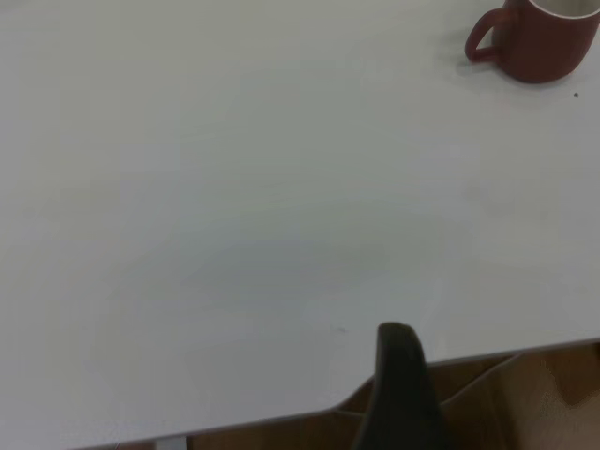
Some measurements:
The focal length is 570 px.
Please tell me the depth of the spot at <35, 148> as seen from the camera. In meters, please. Round it. Digits only.
Answer:
0.56
Which is the far one, the spot at <113, 54> or the spot at <221, 270>?
Answer:
spot at <113, 54>
What is the depth value of the spot at <439, 284> (meters)? Round it. Digits only.
Answer:
0.49
From the camera, how far is the spot at <297, 262> (meters)? Round it. Digits only.
Answer:
0.50
Please estimate how far the spot at <439, 284> lies from the spot at <35, 148>. In meters, please. Round it. Digits only.
Answer:
0.40
the spot at <73, 405> further from lens than the spot at <205, 37>
Answer:
Nope
What's the 3D distance the spot at <297, 262> to the spot at <73, 405> (meters)? Round it. Digits only.
Answer:
0.21
